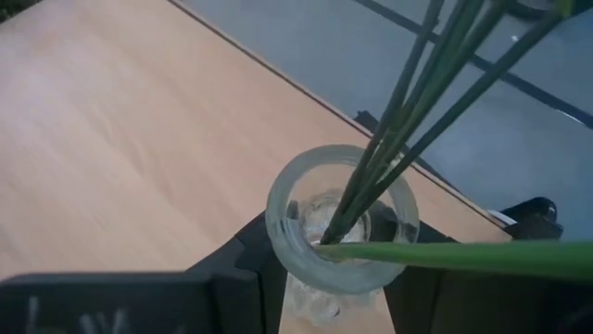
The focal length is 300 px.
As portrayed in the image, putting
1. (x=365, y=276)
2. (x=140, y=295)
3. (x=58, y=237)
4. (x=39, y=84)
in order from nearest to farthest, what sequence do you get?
(x=140, y=295), (x=365, y=276), (x=58, y=237), (x=39, y=84)

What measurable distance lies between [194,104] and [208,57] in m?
0.05

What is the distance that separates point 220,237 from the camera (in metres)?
0.18

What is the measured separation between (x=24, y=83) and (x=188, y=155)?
15.0 cm

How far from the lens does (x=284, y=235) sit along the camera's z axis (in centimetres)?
7.4

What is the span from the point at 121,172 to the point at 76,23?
6.19 inches

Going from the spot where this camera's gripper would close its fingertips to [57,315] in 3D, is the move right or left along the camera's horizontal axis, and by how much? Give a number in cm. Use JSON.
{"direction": "left", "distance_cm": 4.0}

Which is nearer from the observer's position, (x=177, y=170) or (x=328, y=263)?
(x=328, y=263)

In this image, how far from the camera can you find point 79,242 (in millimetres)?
180

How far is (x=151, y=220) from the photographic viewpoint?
0.615ft

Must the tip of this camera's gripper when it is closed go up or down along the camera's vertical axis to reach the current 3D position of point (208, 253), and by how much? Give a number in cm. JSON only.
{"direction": "down", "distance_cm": 3.4}

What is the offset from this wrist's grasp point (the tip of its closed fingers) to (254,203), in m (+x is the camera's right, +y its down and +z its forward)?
(-0.037, 0.005, 0.085)

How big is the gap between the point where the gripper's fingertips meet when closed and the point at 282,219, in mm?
37

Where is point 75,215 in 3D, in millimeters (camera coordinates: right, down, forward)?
(-139, 31, 187)

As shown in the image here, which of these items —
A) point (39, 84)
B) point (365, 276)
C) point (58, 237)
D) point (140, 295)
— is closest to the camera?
point (140, 295)

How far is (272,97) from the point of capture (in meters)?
0.23

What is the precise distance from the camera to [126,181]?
0.20m

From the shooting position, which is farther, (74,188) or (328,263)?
(74,188)

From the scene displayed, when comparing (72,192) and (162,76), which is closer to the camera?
(72,192)

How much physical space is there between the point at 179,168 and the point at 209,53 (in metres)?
0.10

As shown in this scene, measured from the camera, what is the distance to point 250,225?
0.275ft

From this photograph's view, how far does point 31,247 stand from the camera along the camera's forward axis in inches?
7.01

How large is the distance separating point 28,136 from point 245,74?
162 mm

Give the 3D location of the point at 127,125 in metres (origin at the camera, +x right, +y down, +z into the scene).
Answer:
(-0.123, -0.030, 0.217)

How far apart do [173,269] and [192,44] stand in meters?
0.18

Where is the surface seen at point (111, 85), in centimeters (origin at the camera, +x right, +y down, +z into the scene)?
(-14.4, -6.4, 23.2)

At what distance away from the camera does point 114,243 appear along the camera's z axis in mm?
180
